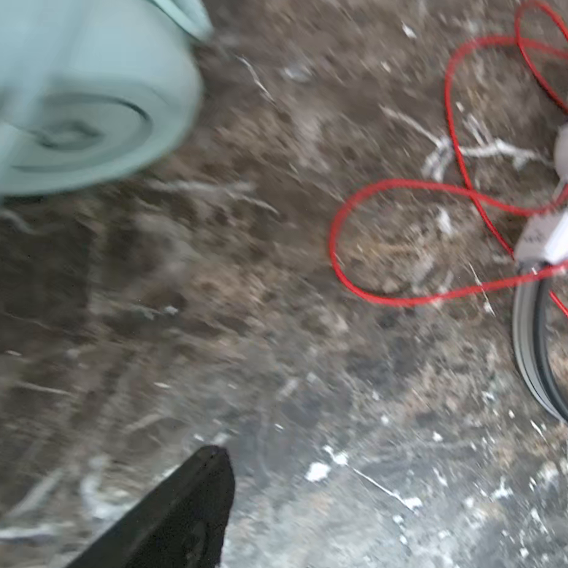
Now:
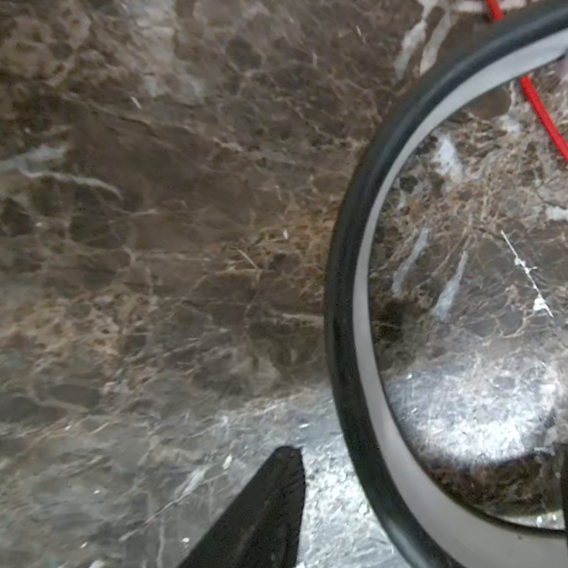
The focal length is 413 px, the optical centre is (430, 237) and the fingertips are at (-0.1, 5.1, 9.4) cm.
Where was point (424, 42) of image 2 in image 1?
[437, 163]
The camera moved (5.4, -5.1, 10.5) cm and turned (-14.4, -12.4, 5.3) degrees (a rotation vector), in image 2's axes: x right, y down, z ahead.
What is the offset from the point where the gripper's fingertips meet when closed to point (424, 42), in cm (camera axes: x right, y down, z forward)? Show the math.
Match in image 1: (437, 163)
Lens distortion: small
Corrected for the turn = (437, 163) rotated by (14.4, 12.4, -5.3) degrees = (520, 39)
Shift in x = 520 - 424 = 96 px
Pixels from centre = 520 - 430 = 90 px
Depth = (focal length * move right - pixels from centre * move ahead) / shift = (413 * 5.4 - 90 * 10.5) / 96 = (2230.2 - 945) / 96 = 1285.2 / 96 = 13.4 cm
Right of the camera ~ -0.2 cm
Down from the camera ~ -5.9 cm
Offset = (right, down, depth) - fingertips = (-0.2, -5.9, 13.4) - (-0.1, 5.1, 9.4) = (-0.1, -11.0, 4.0) cm
Between the fingers? no
